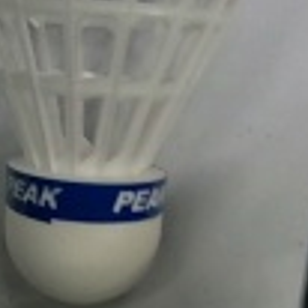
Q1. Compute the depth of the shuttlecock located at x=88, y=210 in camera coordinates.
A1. 3.7 inches.

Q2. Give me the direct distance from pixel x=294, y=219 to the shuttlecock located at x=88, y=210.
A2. 2.0 inches.

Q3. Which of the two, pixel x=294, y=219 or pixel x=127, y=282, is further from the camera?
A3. Pixel x=294, y=219.

